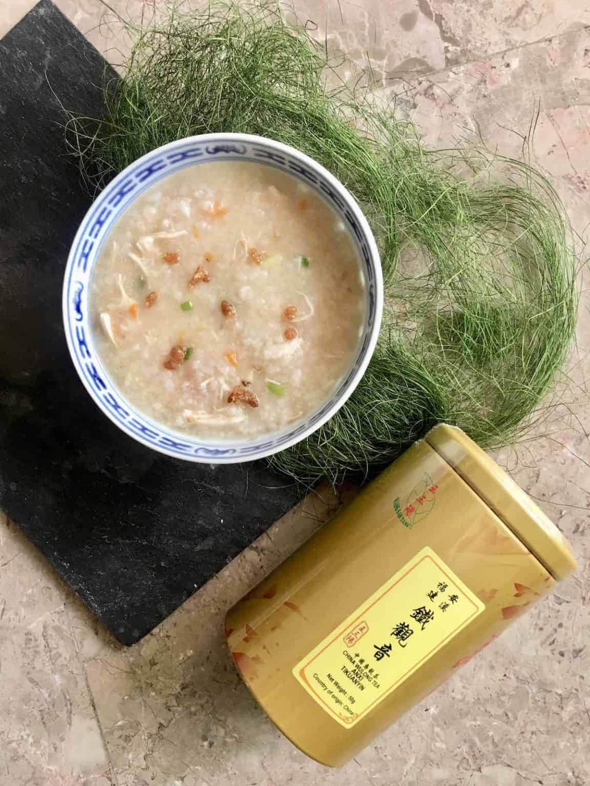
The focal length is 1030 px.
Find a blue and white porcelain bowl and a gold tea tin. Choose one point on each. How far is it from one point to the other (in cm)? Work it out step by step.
Blue and white porcelain bowl: at (103, 228), depth ≈ 35.5 cm
Gold tea tin: at (393, 596), depth ≈ 36.2 cm
Difference across the image ≈ 16.3 cm
Depth difference = 36.2 − 35.5 = 0.7 cm
Distance = √(difference across the image² + depth difference²) = √(16.3² + 0.7²) = 16.3 cm
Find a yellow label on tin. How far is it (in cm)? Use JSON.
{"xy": [387, 638], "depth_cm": 36.1}
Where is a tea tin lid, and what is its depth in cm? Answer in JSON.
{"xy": [504, 499], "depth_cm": 35.7}
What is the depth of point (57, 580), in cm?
41.8
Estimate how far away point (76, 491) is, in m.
0.410
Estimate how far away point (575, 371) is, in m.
0.420
